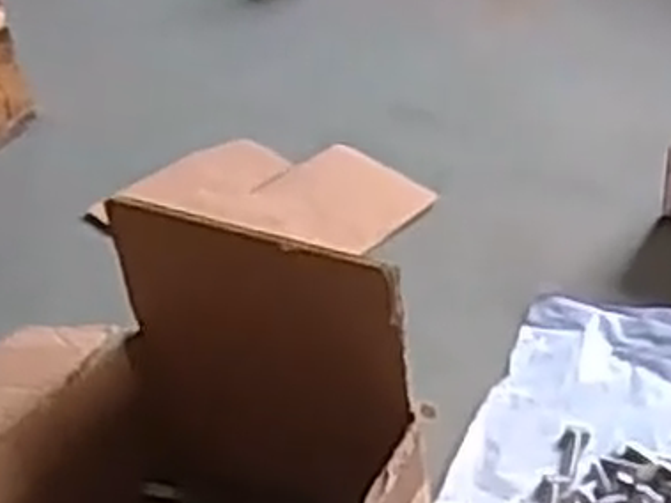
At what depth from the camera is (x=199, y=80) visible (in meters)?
1.54

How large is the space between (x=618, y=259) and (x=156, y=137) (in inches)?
21.73

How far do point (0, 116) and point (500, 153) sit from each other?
56.0 centimetres

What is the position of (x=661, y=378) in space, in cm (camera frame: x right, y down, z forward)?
(28.9, 11.2, 107.2)

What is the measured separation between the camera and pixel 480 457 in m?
1.02

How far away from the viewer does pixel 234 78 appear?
1531mm

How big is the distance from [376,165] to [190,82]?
30.4 centimetres

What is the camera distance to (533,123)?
54.66 inches

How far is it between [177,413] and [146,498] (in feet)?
0.28

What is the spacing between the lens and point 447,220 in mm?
1316

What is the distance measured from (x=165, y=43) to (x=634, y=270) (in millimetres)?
721

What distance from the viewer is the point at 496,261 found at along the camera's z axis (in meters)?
1.27

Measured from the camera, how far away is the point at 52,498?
2.923ft

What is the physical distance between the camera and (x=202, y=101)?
1491 millimetres

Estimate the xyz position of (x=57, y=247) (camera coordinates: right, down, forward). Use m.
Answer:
(-0.288, -0.007, 1.333)

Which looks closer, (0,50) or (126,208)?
(126,208)

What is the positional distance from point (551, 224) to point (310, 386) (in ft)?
1.74

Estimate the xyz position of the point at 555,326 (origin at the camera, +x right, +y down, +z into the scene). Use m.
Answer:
(0.203, 0.069, 1.122)

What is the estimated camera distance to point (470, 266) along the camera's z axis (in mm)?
1276

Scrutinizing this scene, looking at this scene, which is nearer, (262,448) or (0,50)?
(262,448)
